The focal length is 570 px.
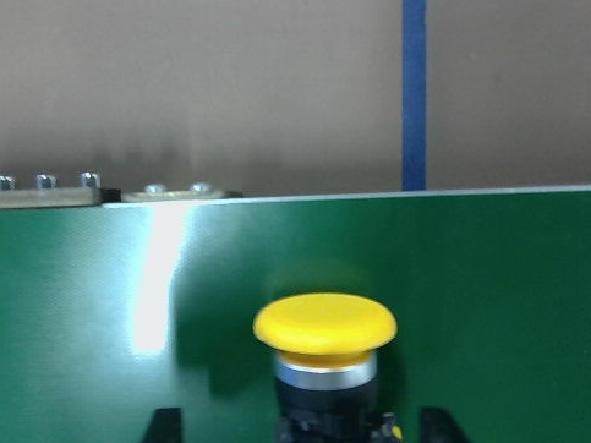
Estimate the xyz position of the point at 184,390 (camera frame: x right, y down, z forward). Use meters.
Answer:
(-0.036, 0.055, 0.183)

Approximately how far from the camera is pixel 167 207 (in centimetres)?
17.8

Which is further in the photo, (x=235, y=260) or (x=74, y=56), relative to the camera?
(x=74, y=56)

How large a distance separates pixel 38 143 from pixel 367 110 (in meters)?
0.144

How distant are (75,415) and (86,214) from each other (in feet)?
0.219

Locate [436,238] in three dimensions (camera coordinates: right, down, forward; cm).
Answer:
(4.4, 0.5, 18.0)

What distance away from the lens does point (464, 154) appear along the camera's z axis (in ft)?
0.807

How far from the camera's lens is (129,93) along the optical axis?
0.243 metres

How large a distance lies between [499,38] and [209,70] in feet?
0.402

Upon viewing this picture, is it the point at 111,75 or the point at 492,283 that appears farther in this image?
the point at 111,75

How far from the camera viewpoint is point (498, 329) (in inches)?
7.21

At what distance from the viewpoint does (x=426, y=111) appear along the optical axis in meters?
0.245

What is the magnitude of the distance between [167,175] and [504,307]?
5.71 inches

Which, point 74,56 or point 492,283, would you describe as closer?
point 492,283

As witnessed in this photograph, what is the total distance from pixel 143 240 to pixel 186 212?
17 mm

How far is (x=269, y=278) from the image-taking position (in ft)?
0.593

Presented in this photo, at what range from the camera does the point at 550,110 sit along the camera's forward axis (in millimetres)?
246

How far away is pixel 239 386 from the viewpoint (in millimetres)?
183

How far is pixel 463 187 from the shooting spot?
247mm

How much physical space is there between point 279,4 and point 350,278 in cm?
12.8

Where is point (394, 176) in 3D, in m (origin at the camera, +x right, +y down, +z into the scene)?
(0.042, -0.019, 0.246)
